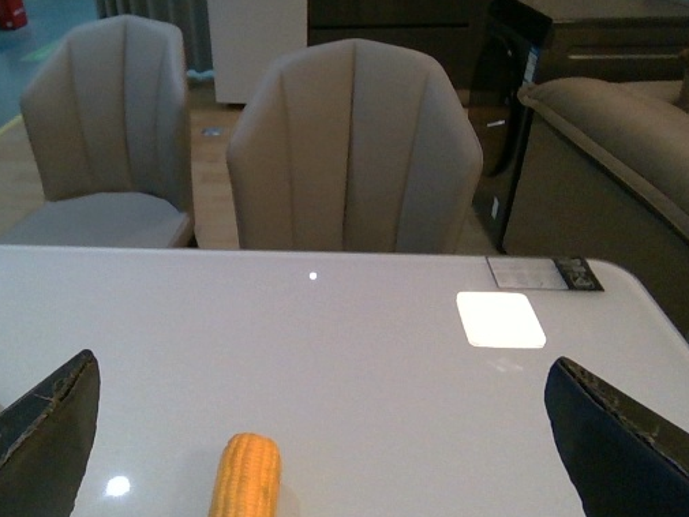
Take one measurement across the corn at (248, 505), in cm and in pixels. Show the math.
Real size ≈ 4.7 cm
Opposite edges: (212, 500), (274, 510)
Size in pixels = √((274 - 212)² + (510 - 500)²) = 63 px
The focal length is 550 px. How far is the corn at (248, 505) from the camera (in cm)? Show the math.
Depth = focal length · real size / size in pixels = 550 · 4.7 / 63 = 41.0 cm
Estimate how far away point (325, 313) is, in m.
0.682
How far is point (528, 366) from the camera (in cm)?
60.1
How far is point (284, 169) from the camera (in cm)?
104.0
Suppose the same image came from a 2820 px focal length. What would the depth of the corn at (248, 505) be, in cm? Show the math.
Depth = focal length · real size / size in pixels = 2820 · 4.7 / 63 = 210.4 cm
